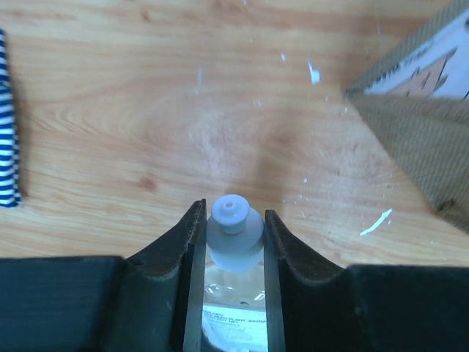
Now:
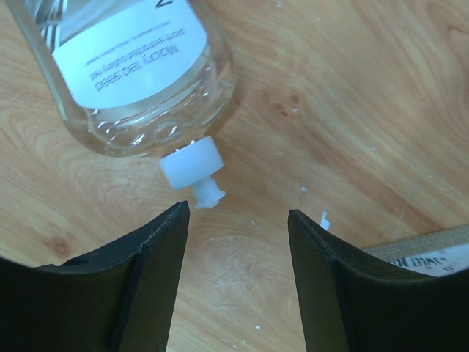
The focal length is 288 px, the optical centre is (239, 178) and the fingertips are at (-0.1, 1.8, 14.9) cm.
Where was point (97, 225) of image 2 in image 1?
[160, 159]
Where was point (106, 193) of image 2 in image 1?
[154, 134]
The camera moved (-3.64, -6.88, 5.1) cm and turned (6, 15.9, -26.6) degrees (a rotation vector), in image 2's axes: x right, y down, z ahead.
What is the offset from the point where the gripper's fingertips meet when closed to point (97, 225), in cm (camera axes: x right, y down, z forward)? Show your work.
In image 1: (160, 159)
Lens distortion: small
With the camera's turn undone = (160, 159) rotated by (-6, -15.9, 26.6) degrees = (81, 131)
Parallax in y = 131 - 225 = -94 px
Pixels from centre = 131 - 178 = -47 px
Depth = (focal length * move down - pixels from centre * move ahead) / parallax = (288 * (-6.88) - (-47) * 5.1) / (-94) = (-1981.44 - (-239.7)) / (-94) = -1741.74 / (-94) = 18.5 cm
Right of the camera = (x - centre x) * depth / focal length = (97 - 239) * 18.5 / 288 = -9.1 cm
Down from the camera = (y - centre y) * depth / focal length = (225 - 178) * 18.5 / 288 = 3.0 cm
Offset = (right, down, depth) - fingertips = (-9.1, 3.0, 18.5) - (-0.1, 1.8, 14.9) = (-9.0, 1.2, 3.6) cm
Between the fingers? no
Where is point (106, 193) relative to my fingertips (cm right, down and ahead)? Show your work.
In image 1: (154, 134)
Lens distortion: small
With the camera's turn undone = (154, 134) rotated by (-6, -15.9, 26.6) degrees = (89, 104)
Parallax in y = 104 - 193 = -89 px
Pixels from centre = 104 - 178 = -74 px
Depth = (focal length * move down - pixels from centre * move ahead) / parallax = (288 * (-6.88) - (-74) * 5.1) / (-89) = (-1981.44 - (-377.4)) / (-89) = -1604.04 / (-89) = 18.0 cm
Right of the camera = (x - centre x) * depth / focal length = (106 - 239) * 18.0 / 288 = -8.3 cm
Down from the camera = (y - centre y) * depth / focal length = (193 - 178) * 18.0 / 288 = 0.9 cm
Offset = (right, down, depth) - fingertips = (-8.3, 0.9, 18.0) - (-0.1, 1.8, 14.9) = (-8.2, -0.9, 3.1) cm
Between the fingers? no
